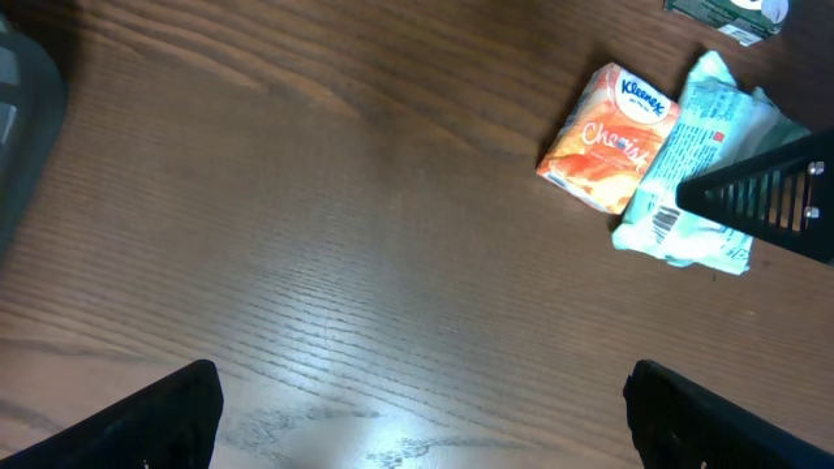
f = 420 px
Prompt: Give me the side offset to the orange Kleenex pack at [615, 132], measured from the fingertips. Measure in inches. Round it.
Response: Right: 4 inches

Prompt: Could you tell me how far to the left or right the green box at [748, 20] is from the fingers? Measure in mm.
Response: Right: 195 millimetres

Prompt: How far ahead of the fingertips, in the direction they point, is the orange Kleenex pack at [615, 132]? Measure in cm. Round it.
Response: 17 centimetres

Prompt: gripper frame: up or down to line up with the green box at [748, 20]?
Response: Up

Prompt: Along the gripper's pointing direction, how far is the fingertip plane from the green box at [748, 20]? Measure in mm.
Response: 209 millimetres

